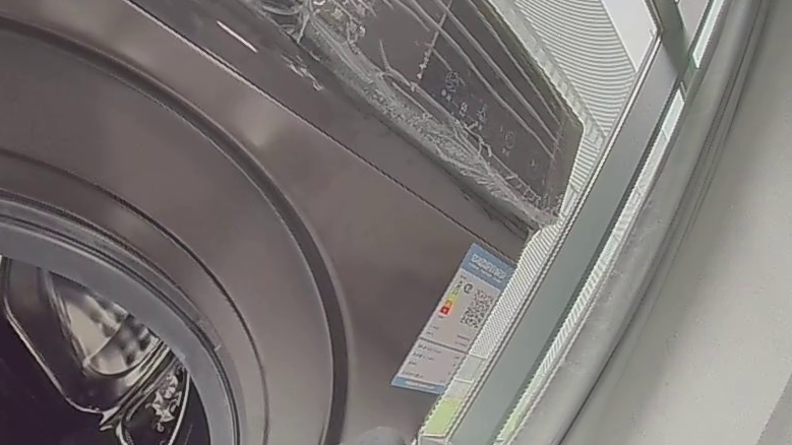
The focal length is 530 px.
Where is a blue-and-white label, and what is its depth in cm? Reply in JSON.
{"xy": [479, 284], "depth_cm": 36.8}
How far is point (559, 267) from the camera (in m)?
1.952
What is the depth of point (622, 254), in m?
2.020
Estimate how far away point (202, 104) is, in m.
0.213
